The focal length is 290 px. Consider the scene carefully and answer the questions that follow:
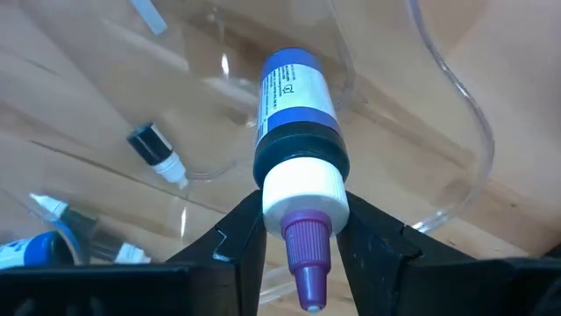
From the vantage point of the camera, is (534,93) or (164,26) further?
(534,93)

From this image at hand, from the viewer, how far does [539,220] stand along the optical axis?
0.846 feet

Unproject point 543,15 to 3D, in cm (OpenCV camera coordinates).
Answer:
(16.0, -8.7, 17.3)

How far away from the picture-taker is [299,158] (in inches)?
3.45

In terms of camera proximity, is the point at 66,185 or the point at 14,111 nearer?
the point at 14,111

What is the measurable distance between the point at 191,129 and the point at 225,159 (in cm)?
3.2

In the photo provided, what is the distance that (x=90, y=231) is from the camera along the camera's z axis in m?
0.220

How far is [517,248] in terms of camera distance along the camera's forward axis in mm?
275

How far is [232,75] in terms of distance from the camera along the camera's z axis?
18.1cm

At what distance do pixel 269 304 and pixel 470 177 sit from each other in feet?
0.735

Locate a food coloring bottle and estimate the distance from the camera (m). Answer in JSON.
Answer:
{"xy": [296, 96], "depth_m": 0.106}

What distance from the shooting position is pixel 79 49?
168 millimetres

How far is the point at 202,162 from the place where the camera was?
0.690 feet

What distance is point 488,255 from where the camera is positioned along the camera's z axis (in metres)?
0.278

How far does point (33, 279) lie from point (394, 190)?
23.3cm

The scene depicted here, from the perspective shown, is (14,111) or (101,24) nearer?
(101,24)

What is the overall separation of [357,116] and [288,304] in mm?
212

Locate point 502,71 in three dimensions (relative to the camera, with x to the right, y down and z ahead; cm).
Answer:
(14.9, -5.7, 18.9)
